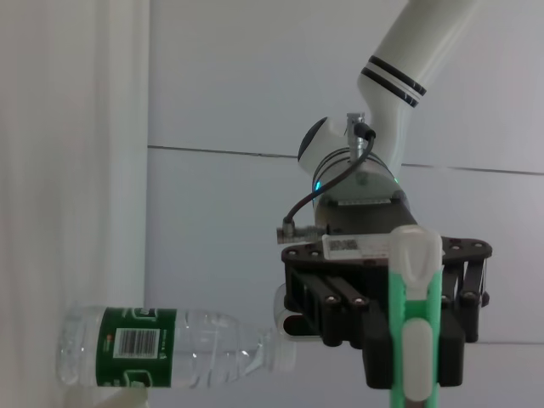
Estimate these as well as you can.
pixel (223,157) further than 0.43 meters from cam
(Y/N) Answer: Y.
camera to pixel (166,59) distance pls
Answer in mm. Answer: ~792 millimeters.
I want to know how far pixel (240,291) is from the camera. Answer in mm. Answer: ~935 millimeters.
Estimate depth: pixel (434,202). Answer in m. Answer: ~0.903 meters.
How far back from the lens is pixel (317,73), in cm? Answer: ~81.5 centimeters.
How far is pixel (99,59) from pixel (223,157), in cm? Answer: ~40.1 centimeters.
